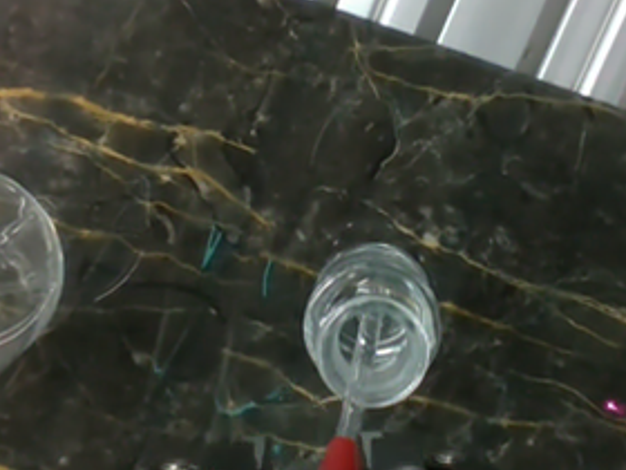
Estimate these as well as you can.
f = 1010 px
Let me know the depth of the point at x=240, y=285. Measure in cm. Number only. 38.7
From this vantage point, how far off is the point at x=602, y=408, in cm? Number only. 38.8
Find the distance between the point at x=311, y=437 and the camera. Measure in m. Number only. 0.396
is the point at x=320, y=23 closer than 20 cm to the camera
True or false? False.
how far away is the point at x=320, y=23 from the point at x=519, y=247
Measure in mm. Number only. 112
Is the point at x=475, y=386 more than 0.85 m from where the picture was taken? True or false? False.
